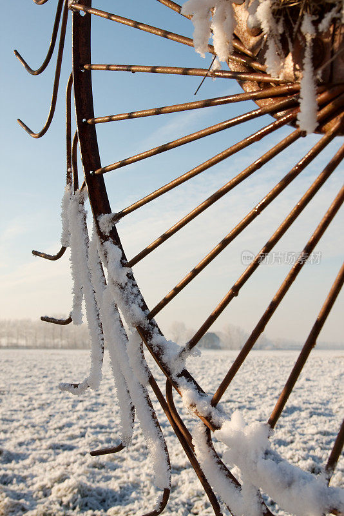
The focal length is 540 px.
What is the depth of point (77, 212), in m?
1.249
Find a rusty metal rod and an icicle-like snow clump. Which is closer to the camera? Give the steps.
Rusty metal rod: at (245, 223), depth: about 99.9 cm
Icicle-like snow clump: at (308, 82), depth: about 85.2 cm
Depths: 85.2 < 99.9
Closer: icicle-like snow clump
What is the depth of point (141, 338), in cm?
111.4
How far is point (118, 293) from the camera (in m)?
1.129
